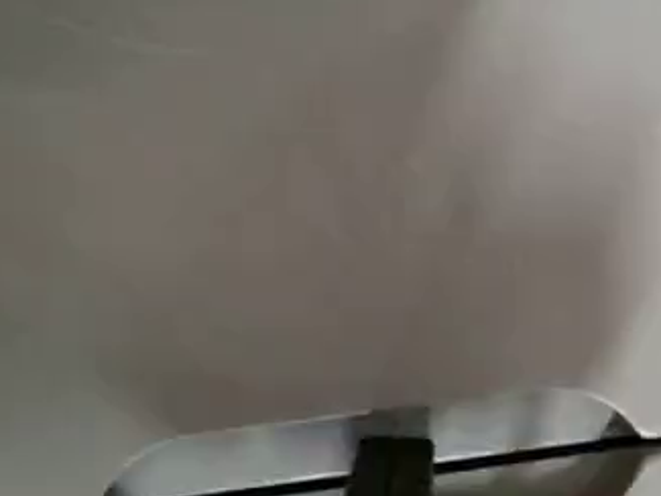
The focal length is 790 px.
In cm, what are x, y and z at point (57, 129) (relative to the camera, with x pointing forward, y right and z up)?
(17.3, -5.6, 2.5)

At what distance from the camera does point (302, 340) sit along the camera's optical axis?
0.16 m

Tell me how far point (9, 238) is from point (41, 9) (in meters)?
0.05

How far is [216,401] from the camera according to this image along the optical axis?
0.16m

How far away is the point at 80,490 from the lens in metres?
0.16

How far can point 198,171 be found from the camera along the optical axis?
0.17 m

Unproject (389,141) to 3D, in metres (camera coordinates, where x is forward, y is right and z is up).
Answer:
(0.167, 0.013, 0.023)

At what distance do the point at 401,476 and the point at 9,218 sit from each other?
9.7cm

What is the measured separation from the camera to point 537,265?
161 mm

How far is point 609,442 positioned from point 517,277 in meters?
0.04

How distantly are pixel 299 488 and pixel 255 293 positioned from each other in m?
0.04

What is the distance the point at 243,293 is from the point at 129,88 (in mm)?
50

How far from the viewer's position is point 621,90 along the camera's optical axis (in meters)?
0.17

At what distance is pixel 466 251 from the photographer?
163 millimetres

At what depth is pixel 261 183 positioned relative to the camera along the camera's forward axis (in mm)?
168

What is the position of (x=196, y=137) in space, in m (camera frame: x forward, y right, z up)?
(0.170, -0.028, 0.023)

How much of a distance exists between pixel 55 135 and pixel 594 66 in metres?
0.12

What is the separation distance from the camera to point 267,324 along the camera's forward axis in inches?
6.45
